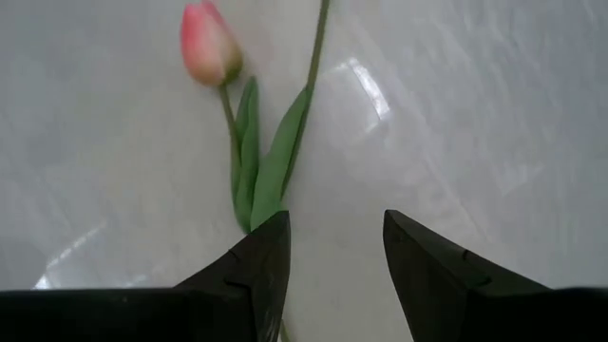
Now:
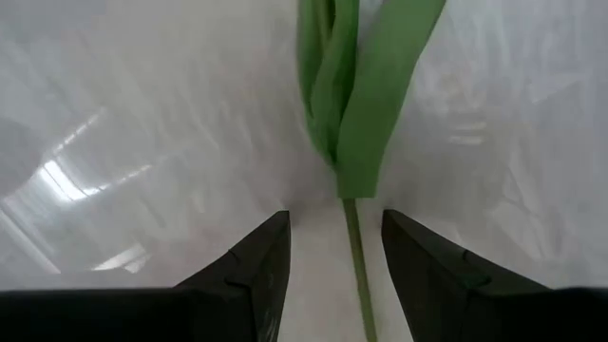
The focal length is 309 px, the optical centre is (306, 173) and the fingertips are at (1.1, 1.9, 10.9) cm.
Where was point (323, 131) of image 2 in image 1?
[241, 217]
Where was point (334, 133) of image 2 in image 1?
[248, 217]
